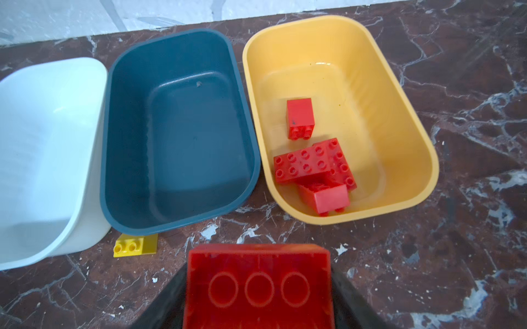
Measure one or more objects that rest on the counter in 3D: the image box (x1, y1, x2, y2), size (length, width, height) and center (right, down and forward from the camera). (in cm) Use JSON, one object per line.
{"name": "blue plastic bin", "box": [101, 29, 260, 236], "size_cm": [24.3, 16.4, 6.6], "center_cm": [-10.0, -4.6, 24.2]}

